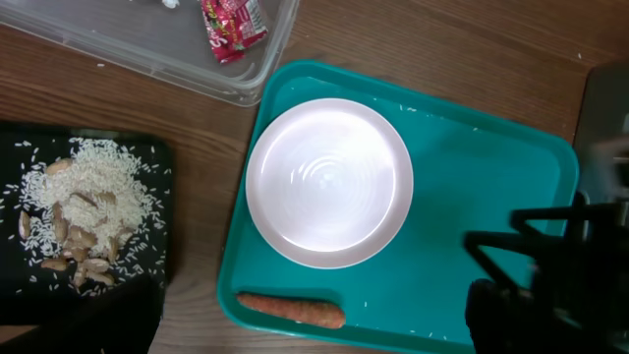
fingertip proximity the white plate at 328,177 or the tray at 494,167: white plate
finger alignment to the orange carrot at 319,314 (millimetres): 5 to the right and 221 down
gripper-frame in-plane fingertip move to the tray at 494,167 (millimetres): 229 to the right and 95 down
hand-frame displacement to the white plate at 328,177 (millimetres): 15 to the right, 87 down and 256 forward
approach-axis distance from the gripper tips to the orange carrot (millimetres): 182
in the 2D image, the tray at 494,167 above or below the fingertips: above
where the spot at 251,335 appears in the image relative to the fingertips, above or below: below
